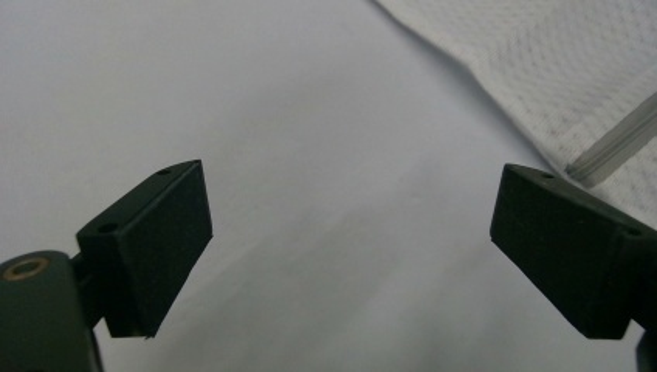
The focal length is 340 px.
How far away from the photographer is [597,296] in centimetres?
7.1

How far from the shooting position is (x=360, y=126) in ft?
0.51

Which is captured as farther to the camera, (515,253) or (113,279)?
(515,253)

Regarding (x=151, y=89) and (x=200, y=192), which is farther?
(x=151, y=89)

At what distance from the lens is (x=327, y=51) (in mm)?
175

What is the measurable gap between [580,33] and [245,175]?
18.9 centimetres

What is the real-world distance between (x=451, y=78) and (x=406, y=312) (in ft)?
0.38

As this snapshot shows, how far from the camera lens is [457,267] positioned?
0.430 feet

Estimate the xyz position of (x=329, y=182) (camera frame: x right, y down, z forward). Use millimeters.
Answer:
(0, -2, 146)

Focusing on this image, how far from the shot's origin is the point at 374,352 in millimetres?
120

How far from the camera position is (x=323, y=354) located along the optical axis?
12.0cm

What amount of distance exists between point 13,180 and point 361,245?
155 mm

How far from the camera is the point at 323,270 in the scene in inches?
5.17

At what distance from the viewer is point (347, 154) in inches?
5.94

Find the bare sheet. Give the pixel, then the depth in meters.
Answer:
(310,132), 0.155 meters

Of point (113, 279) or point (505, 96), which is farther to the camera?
point (505, 96)

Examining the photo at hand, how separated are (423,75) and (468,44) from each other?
0.104 feet

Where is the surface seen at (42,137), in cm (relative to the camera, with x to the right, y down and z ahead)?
(-13.3, -2.3, 15.5)

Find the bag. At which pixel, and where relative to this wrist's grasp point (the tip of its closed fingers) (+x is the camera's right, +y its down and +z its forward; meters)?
[558,70], offset (0.106, -0.060, 0.056)
